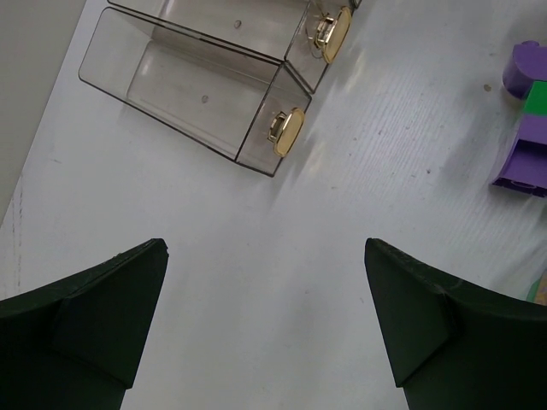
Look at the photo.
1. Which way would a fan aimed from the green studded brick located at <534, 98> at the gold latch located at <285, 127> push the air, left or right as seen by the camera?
Left.
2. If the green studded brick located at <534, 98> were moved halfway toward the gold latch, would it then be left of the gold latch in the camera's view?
No.
